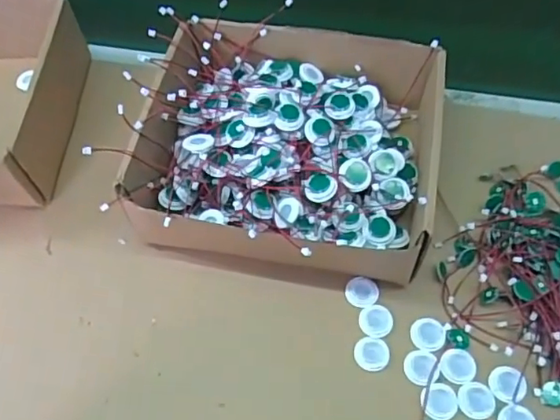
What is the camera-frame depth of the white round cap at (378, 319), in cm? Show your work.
Edges: (358, 321), (393, 321)
Physical size across the line of sight ≈ 2.4 cm
Size in the image = 393 - 358 = 35 px
Focal length ≈ 570 px
Distance from the camera = focal length × physical size / size in the image = 570 × 2.4 / 35 = 39.1 cm
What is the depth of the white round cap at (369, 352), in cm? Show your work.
Edges: (353, 354), (390, 355)
Physical size across the line of sight ≈ 2.5 cm
Size in the image = √((390 - 353)² + (355 - 354)²) = 37 px
Distance from the camera = focal length × physical size / size in the image = 570 × 2.5 / 37 = 38.5 cm
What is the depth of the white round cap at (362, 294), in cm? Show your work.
Edges: (344, 292), (379, 292)
Physical size across the line of sight ≈ 2.5 cm
Size in the image = 379 - 344 = 35 px
Distance from the camera = focal length × physical size / size in the image = 570 × 2.5 / 35 = 40.7 cm
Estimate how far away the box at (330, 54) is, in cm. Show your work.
Edges: (119, 167), (434, 219)
Physical size across the line of sight ≈ 24.5 cm
Size in the image = √((434 - 119)² + (219 - 167)²) = 319 px
Distance from the camera = focal length × physical size / size in the image = 570 × 24.5 / 319 = 43.8 cm
